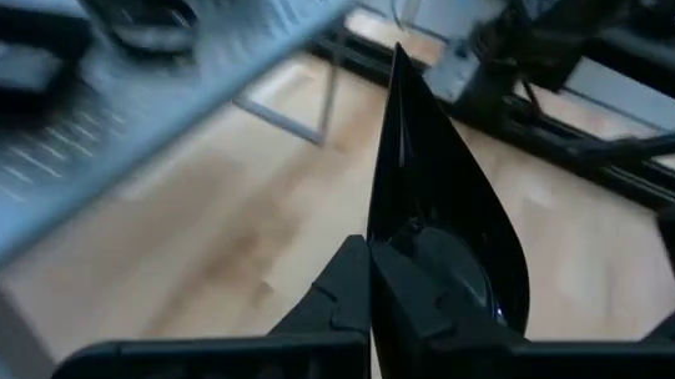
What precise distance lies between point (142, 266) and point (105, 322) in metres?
0.05

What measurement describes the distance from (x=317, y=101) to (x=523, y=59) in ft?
0.78

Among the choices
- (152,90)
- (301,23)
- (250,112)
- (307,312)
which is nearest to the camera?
(307,312)

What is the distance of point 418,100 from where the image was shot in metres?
0.13

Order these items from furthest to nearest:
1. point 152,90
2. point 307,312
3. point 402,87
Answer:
point 152,90
point 402,87
point 307,312

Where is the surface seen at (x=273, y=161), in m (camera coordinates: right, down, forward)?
(-0.064, -0.028, 0.407)

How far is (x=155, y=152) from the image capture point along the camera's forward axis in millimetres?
187

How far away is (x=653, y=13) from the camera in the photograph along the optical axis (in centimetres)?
67.1

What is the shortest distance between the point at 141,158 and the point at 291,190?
0.694 ft

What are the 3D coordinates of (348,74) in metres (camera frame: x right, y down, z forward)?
(0.015, -0.156, 0.545)

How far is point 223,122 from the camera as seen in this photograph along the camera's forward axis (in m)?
0.43

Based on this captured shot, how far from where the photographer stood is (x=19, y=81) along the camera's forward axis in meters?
0.16

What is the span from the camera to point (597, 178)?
0.48 meters

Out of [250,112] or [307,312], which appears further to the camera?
[250,112]

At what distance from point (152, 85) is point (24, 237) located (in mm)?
101

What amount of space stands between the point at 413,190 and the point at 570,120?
0.54m

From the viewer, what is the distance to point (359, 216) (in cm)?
38.1

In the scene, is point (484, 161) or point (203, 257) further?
point (484, 161)

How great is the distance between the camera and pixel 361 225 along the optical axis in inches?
14.72

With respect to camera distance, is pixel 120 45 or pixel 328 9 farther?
pixel 328 9

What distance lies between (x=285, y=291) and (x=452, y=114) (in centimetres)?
32.6

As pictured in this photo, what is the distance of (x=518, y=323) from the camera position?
0.450 ft

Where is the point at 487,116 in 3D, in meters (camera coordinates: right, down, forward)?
(0.187, -0.091, 0.503)
